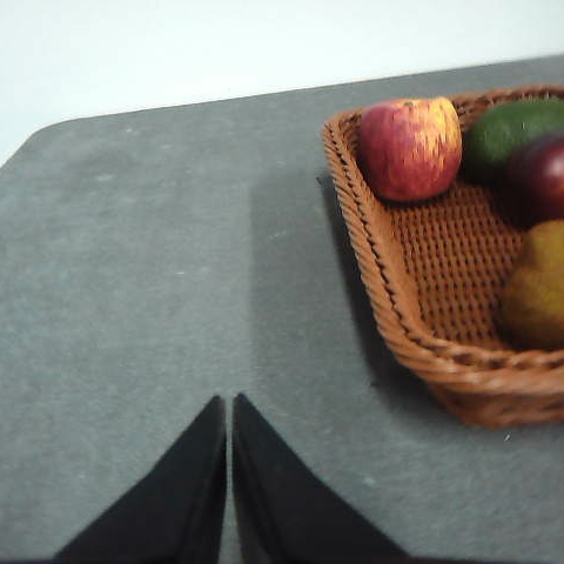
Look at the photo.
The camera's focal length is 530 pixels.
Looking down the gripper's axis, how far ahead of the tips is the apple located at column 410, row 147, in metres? 0.256m.
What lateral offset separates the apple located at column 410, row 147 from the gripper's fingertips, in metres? Right by 0.118m.
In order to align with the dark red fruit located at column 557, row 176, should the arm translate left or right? Right.
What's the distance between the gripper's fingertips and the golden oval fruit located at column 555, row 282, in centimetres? 18.5cm.
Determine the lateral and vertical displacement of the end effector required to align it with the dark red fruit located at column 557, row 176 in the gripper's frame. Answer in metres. Right by 0.187m and up by 0.020m.
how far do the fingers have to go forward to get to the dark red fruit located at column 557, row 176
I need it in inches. 8.1in.
